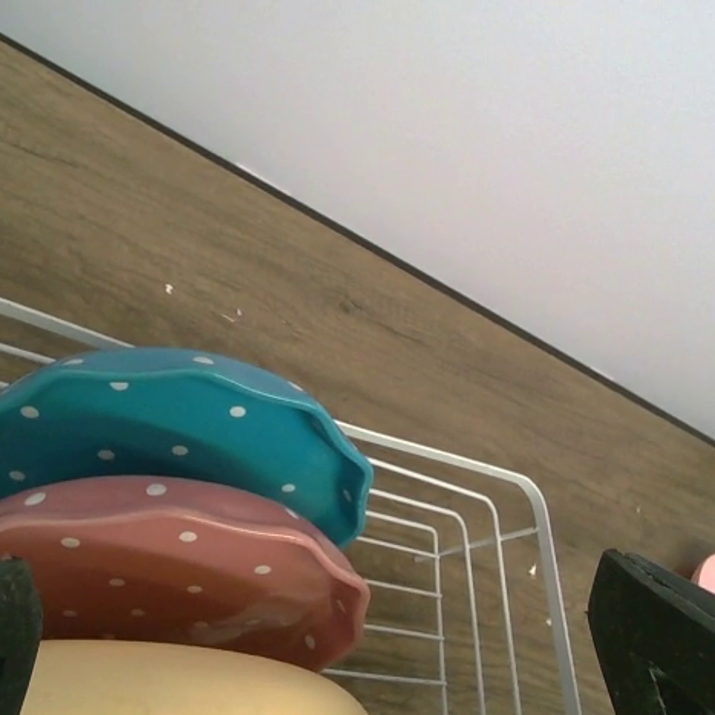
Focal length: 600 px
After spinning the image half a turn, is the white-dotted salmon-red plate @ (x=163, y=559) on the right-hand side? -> yes
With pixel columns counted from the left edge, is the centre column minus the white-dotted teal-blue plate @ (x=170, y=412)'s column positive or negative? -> positive
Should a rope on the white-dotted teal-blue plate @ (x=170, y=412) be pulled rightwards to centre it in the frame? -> yes
